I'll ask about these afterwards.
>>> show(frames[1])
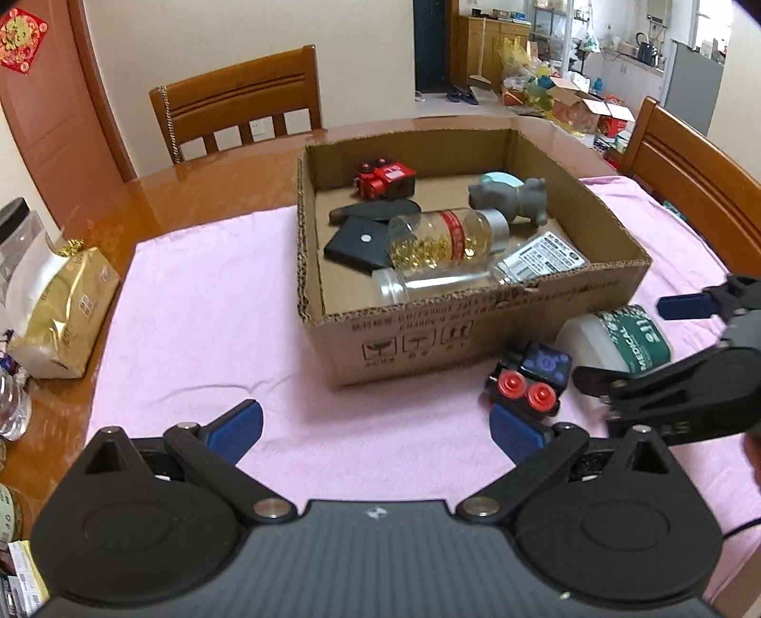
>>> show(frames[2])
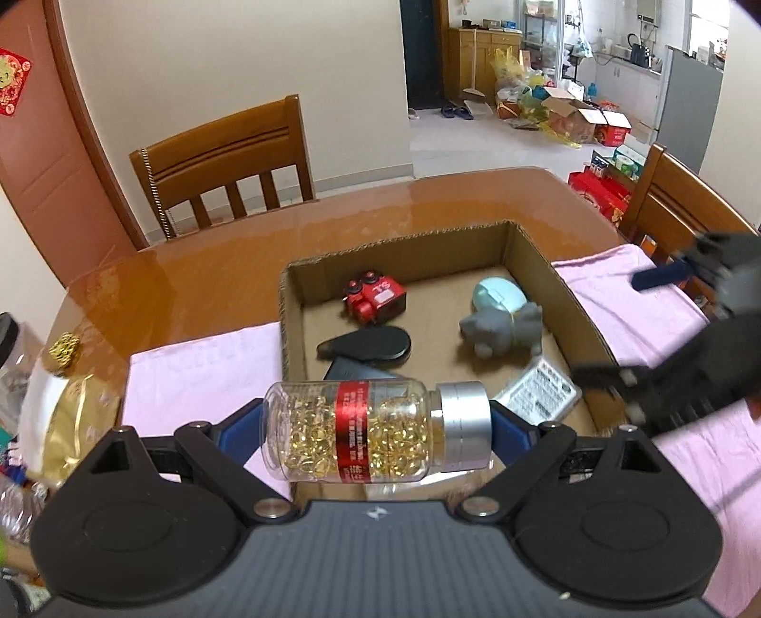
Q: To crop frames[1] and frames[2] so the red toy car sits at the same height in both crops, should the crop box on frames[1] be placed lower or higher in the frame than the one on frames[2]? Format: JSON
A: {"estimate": "higher"}
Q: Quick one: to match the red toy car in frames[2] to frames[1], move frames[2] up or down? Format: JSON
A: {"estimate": "up"}
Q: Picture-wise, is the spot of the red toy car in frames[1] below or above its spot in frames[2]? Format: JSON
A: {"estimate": "above"}
